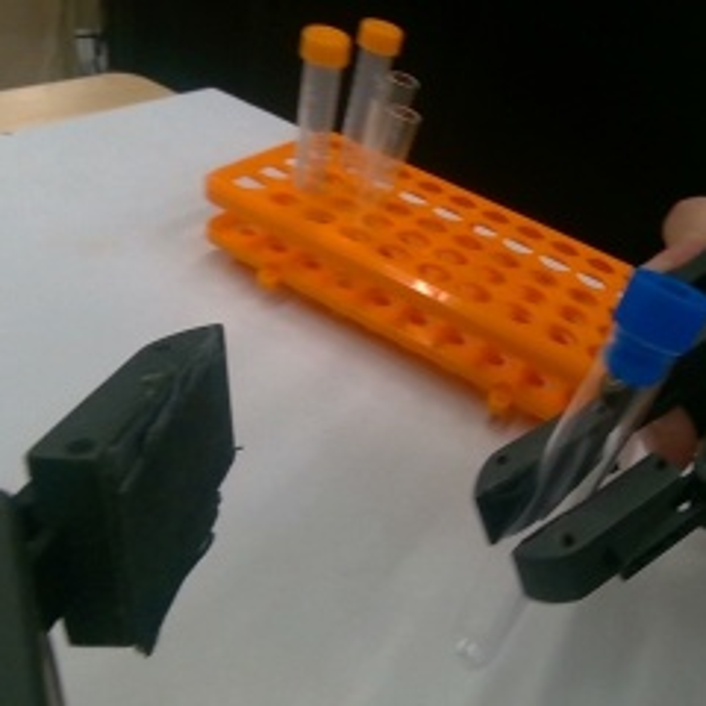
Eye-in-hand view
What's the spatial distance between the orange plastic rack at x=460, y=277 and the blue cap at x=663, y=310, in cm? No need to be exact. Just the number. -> 20
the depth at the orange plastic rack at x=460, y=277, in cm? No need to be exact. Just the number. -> 31
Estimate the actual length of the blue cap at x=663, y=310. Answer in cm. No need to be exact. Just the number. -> 2
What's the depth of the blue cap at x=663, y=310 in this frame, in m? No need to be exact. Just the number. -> 0.12
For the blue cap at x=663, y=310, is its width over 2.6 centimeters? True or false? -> false
